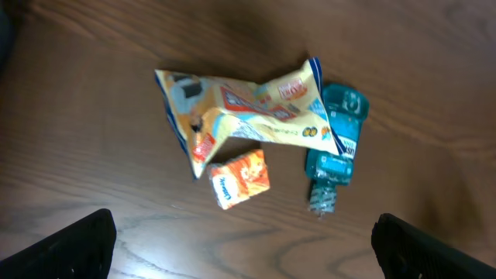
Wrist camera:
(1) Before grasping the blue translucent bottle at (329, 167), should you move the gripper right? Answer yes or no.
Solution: yes
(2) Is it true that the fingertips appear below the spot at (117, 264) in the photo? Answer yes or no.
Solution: no
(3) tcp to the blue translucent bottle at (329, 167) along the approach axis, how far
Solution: approximately 213 mm
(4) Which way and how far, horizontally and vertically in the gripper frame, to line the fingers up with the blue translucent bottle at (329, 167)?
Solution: right by 106 mm / down by 108 mm
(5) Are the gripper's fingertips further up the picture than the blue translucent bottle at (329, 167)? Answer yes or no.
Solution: no
